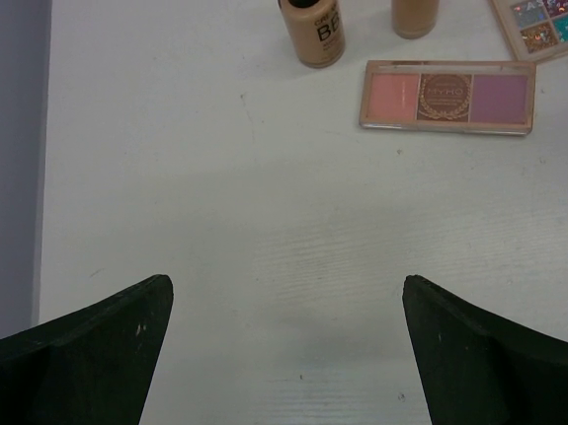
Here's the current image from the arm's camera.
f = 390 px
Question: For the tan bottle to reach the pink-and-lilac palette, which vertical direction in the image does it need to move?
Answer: down

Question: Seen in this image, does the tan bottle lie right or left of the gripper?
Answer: right

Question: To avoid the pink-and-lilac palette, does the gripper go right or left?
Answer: left

